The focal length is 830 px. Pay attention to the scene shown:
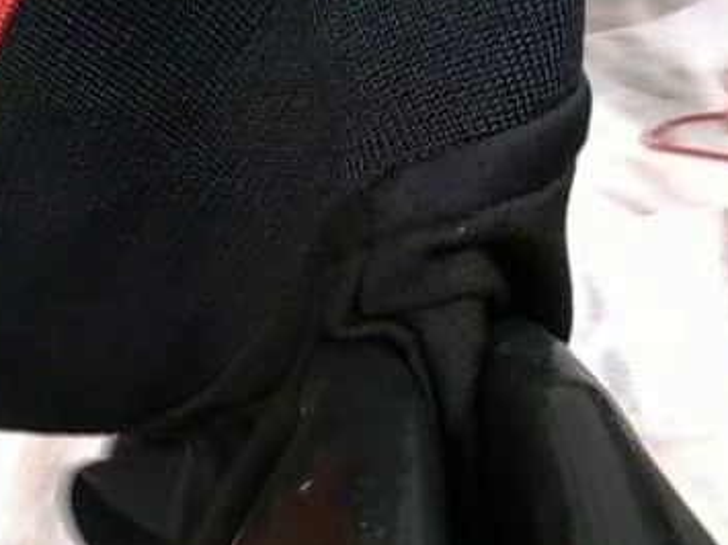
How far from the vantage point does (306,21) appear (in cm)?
9.5

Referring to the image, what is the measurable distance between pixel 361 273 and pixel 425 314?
0.044 feet

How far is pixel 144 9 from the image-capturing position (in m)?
0.092

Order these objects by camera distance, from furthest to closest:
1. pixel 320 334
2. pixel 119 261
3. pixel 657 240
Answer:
pixel 657 240
pixel 119 261
pixel 320 334

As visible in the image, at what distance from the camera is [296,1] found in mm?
94

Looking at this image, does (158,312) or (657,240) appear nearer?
(158,312)

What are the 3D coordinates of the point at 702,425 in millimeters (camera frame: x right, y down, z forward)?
(396, 179, 969)

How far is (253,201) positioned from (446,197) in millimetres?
30

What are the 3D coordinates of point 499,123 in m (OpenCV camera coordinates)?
(0.014, -0.015, 0.089)

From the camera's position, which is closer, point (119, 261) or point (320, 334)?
point (320, 334)

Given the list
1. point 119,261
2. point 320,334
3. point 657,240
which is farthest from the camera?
point 657,240

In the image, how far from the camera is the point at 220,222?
0.109 meters

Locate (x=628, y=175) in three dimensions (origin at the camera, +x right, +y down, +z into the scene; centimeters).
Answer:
(35.6, -12.9, 113.4)

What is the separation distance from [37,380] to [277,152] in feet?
0.165

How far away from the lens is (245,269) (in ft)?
0.360

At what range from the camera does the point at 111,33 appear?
0.092 m

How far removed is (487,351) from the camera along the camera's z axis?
0.076 metres

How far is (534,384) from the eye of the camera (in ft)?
0.231

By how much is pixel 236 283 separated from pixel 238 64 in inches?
1.13

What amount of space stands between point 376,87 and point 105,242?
1.61 inches

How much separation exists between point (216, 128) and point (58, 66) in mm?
19

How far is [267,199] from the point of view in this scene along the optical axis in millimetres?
106
